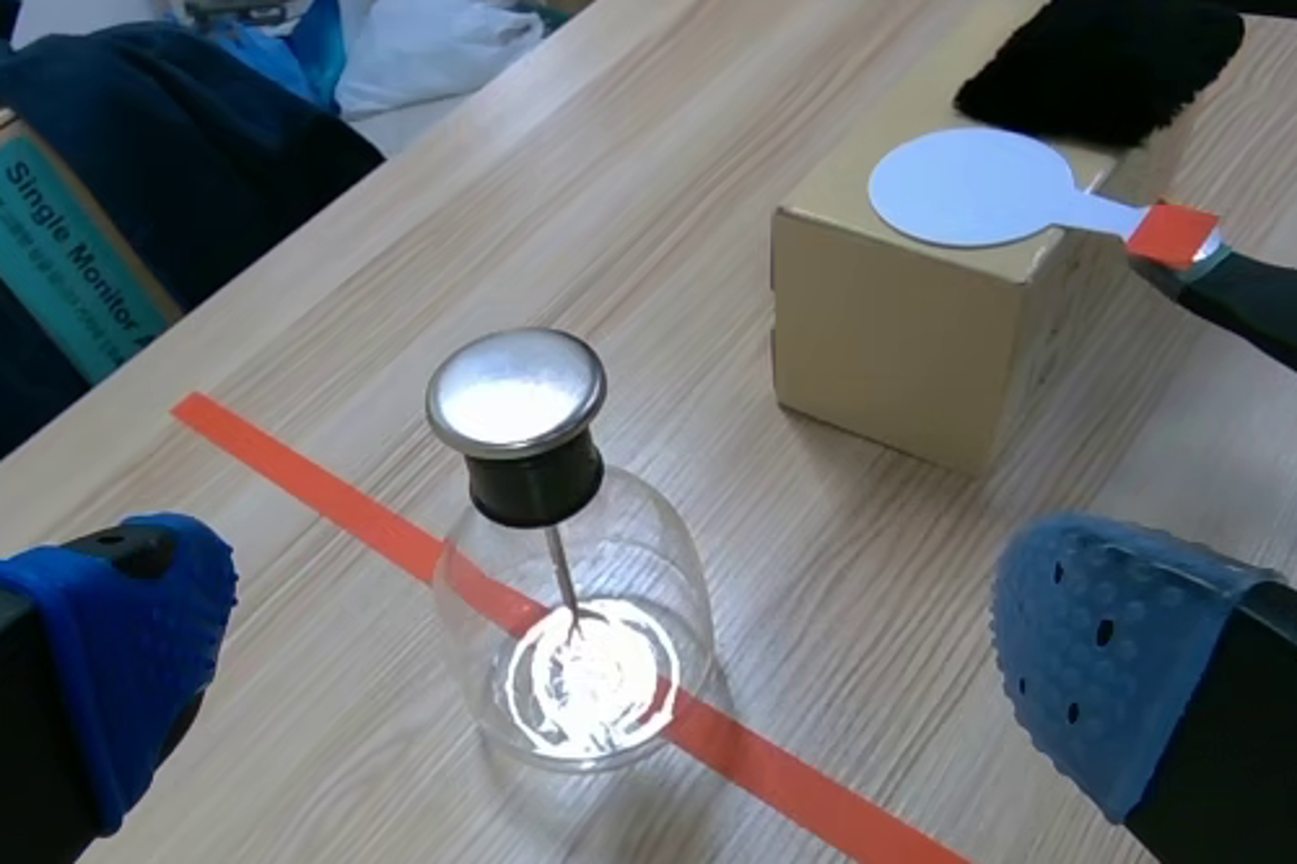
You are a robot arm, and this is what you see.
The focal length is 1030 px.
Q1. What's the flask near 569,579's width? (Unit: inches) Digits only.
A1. 3.2

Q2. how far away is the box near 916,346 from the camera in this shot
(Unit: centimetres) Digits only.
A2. 38.2

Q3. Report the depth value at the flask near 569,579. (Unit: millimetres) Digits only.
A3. 312

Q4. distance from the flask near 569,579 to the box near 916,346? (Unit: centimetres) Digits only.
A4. 17.2

